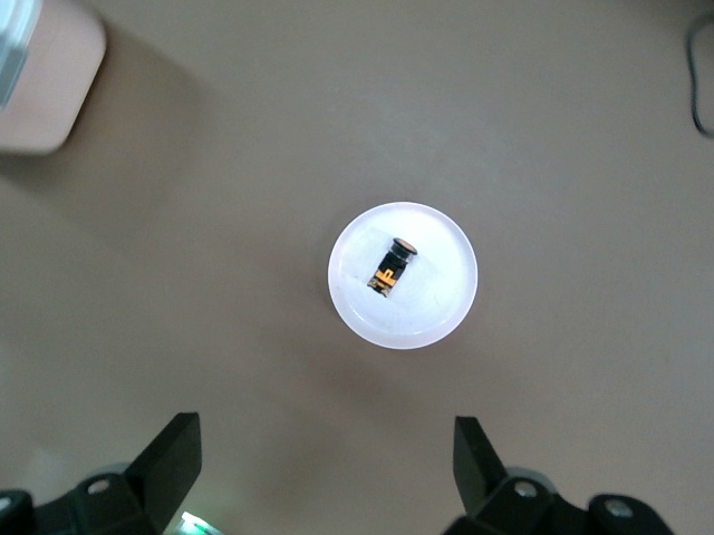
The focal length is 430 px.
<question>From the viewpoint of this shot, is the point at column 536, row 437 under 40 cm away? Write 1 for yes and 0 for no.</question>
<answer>0</answer>
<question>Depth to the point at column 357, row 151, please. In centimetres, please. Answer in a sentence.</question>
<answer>The distance from the camera to the point at column 357, row 151 is 54.2 cm.</answer>
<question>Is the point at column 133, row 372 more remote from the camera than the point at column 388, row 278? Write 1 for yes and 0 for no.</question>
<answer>1</answer>
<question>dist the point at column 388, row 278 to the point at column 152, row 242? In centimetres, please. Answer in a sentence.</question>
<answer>The 3D distance between the point at column 388, row 278 and the point at column 152, row 242 comes to 32.7 cm.</answer>
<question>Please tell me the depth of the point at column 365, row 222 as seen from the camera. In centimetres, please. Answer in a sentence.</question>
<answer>Relative to the camera, the point at column 365, row 222 sits at a depth of 54.4 cm.</answer>
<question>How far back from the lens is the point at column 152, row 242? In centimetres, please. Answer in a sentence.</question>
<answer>Along the camera's viewing axis, the point at column 152, row 242 is 58.4 cm out.</answer>
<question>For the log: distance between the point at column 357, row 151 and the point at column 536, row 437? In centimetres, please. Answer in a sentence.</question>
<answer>The straight-line distance between the point at column 357, row 151 and the point at column 536, row 437 is 44.0 cm.</answer>
